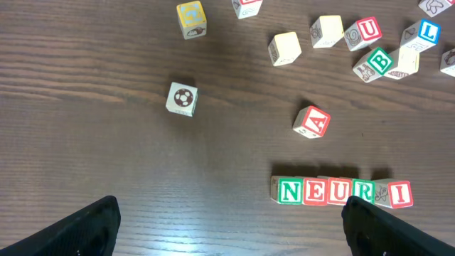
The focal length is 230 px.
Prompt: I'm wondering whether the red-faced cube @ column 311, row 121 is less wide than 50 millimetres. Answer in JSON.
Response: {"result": true}

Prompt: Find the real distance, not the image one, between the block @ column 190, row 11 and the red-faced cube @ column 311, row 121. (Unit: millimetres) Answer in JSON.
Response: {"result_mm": 198}

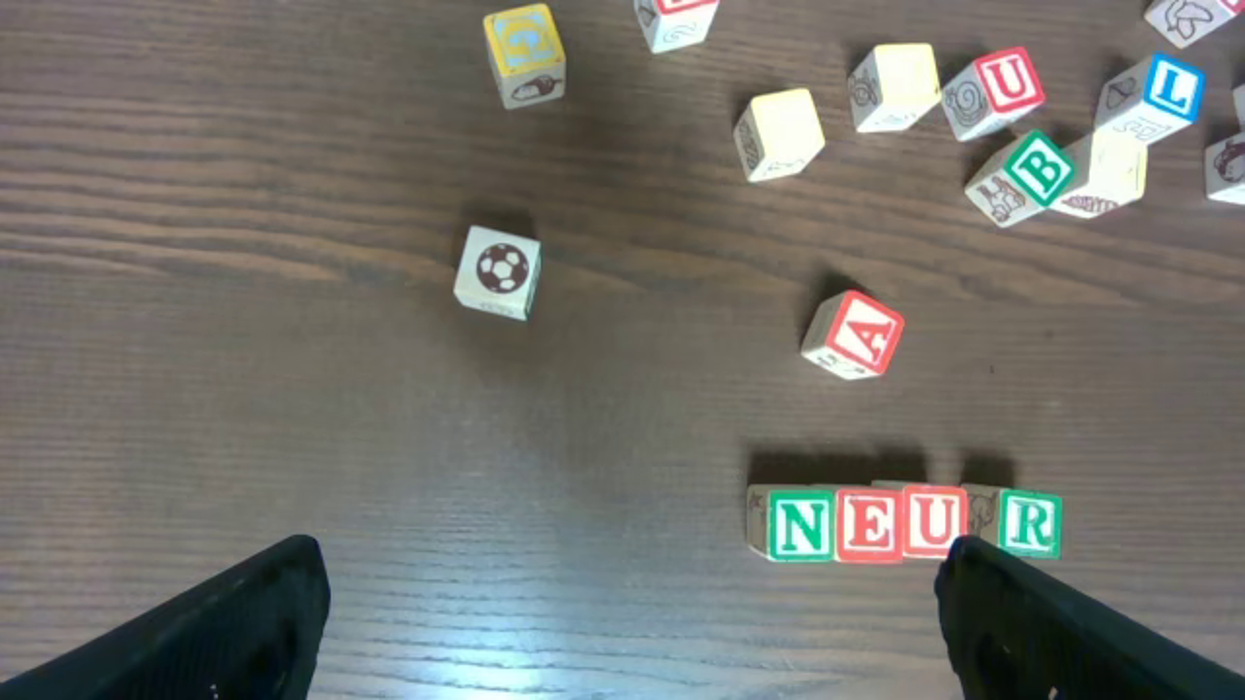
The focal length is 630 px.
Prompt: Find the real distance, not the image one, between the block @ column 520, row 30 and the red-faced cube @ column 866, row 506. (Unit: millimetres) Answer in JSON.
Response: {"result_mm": 257}

